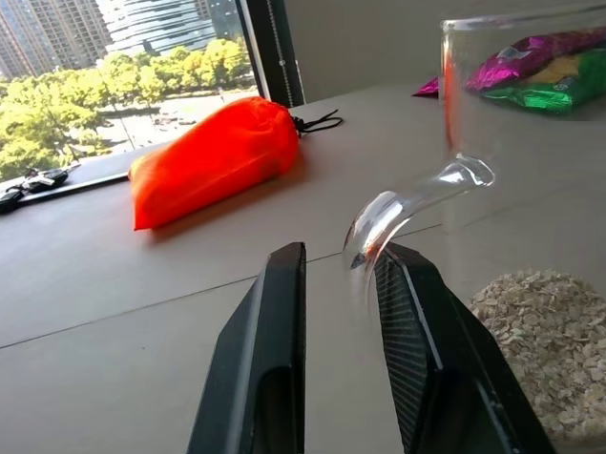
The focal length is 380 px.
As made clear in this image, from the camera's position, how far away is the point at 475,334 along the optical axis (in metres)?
0.065

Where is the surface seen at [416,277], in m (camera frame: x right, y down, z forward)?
(0.022, 0.010, 0.074)

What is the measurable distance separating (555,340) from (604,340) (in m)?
0.015

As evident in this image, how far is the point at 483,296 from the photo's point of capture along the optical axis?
163 mm

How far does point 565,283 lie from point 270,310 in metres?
0.145

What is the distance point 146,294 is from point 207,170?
112mm

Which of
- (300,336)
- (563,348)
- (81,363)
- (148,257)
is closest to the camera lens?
(300,336)

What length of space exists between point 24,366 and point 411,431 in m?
0.225

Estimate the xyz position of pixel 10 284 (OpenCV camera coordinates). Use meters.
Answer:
(-0.232, 0.046, 0.294)

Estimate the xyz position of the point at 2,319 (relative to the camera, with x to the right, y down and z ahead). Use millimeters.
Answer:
(-203, 63, 250)

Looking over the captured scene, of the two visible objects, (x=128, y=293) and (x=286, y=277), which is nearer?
(x=286, y=277)

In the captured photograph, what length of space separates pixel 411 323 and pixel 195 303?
0.172 m

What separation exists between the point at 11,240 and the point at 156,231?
0.620 ft

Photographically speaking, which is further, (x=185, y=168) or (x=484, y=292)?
(x=185, y=168)

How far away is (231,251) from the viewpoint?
26.0cm

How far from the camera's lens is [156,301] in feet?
0.745

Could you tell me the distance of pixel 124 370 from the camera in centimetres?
18.3

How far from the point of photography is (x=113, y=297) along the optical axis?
0.797 ft

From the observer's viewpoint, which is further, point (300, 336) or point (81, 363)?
point (81, 363)

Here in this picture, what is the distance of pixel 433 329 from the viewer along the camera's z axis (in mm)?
64

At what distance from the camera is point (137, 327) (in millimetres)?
210

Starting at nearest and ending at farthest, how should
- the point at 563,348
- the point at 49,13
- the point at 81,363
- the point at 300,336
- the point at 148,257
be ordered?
1. the point at 300,336
2. the point at 563,348
3. the point at 81,363
4. the point at 148,257
5. the point at 49,13

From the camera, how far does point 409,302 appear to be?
0.070m
